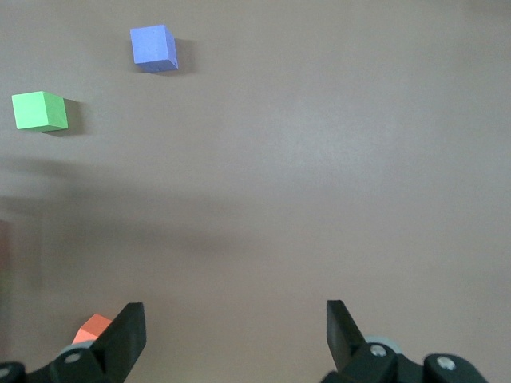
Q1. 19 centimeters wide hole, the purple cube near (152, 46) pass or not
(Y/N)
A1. Y

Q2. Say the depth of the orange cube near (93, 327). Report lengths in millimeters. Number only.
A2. 612

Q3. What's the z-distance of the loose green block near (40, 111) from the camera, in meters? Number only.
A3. 0.543

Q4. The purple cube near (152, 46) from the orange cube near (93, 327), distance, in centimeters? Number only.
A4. 55.2

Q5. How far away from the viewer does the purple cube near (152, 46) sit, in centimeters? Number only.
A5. 54.3

